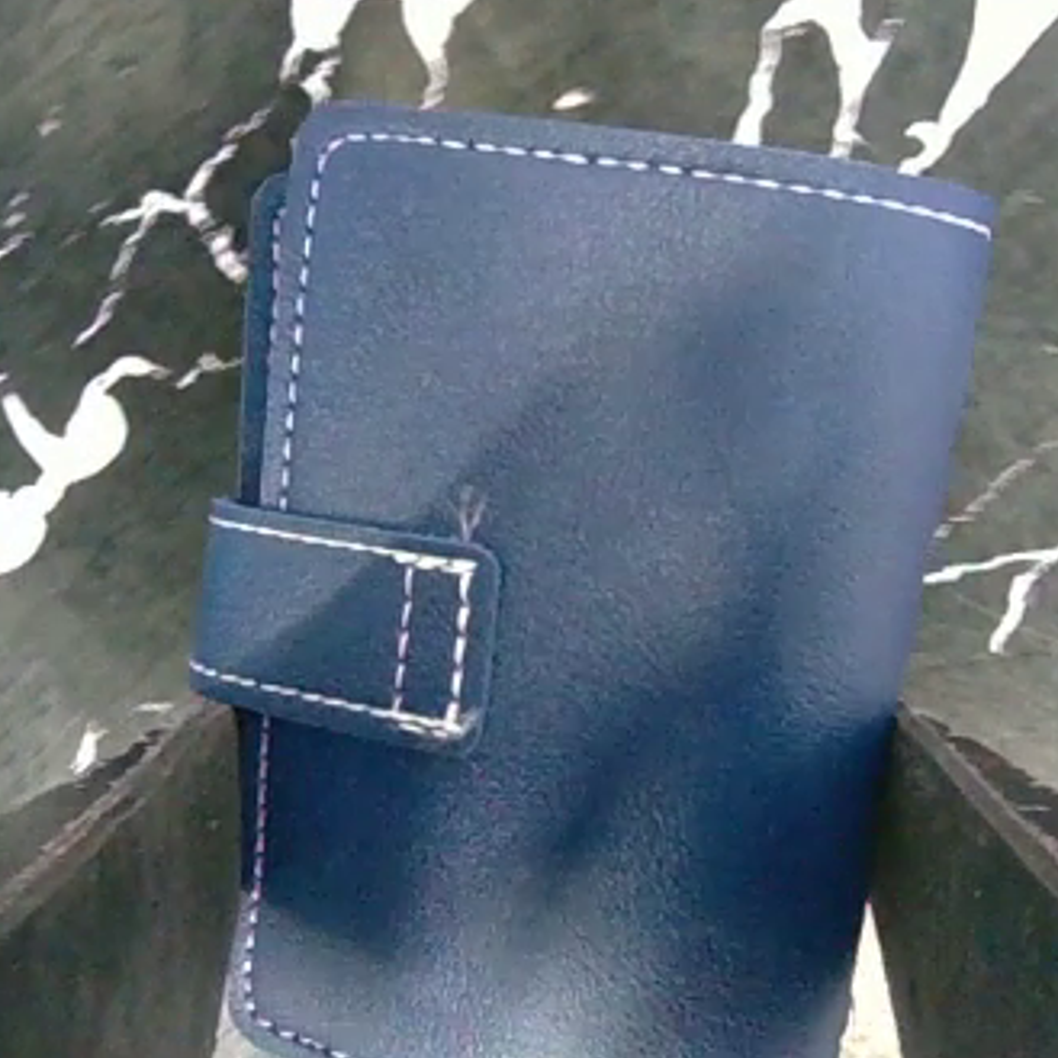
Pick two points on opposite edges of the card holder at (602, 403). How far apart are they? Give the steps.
Actual span ≈ 7.2 cm
Opposite edges: (207, 584), (896, 696)
Span in the image = √((896 − 207)² + (696 − 584)²) = 698 px
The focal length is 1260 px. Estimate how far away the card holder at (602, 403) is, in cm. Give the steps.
Distance = focal length × actual span / span in the image = 1260 × 7.2 / 698 = 13.0 cm
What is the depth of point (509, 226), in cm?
12.0
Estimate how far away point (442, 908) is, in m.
0.131
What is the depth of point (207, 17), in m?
0.139
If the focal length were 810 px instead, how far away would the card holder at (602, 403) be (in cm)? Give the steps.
Distance = focal length × actual span / span in the image = 810 × 7.2 / 698 = 8.4 cm
